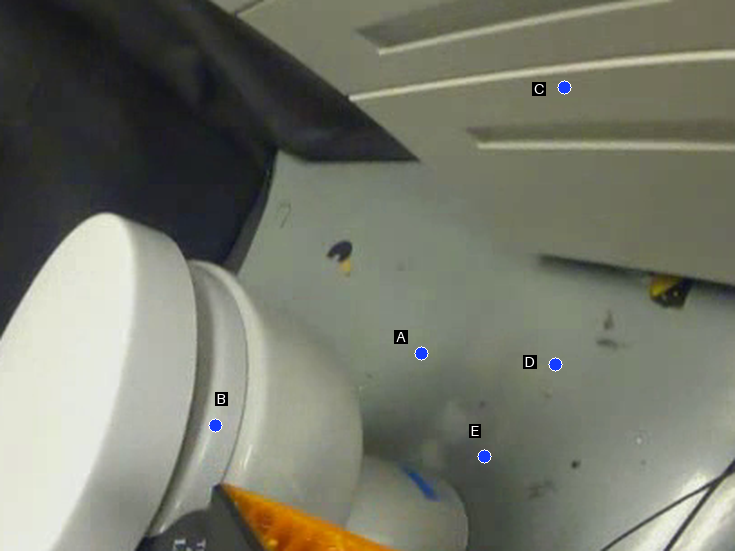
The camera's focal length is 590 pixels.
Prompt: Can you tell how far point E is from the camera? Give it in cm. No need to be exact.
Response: 59 cm.

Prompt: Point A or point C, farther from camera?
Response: Point A.

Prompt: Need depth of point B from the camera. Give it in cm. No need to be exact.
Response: 24 cm.

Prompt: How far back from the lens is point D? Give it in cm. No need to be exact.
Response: 59 cm.

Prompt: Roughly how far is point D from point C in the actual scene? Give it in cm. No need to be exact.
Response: 37 cm.

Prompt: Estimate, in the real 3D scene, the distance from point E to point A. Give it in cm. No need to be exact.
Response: 17 cm.

